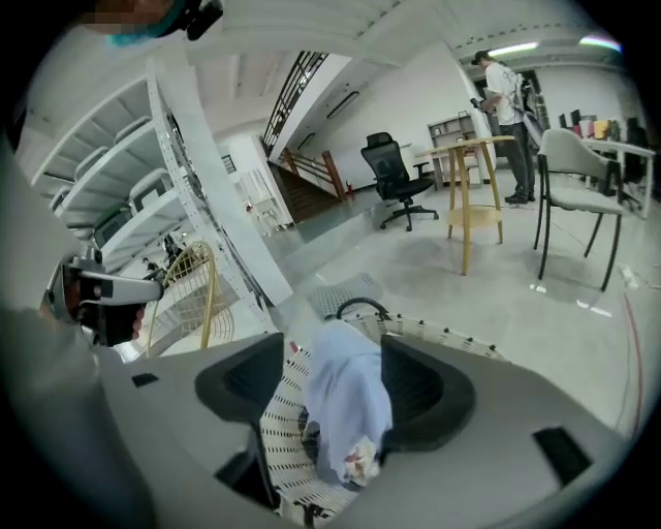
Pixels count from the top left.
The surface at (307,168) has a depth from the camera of 14.7 ft.
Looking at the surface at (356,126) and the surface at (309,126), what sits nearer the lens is the surface at (356,126).
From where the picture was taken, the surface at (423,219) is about 5.5 ft away.
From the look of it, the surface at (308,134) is 14.0 ft from the camera.
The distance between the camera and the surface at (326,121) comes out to 12.4 ft.
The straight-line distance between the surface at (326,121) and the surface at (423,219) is 14.7 ft.
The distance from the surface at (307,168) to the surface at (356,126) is 6.4 ft.
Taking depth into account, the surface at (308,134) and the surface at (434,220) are 16.5 ft apart.
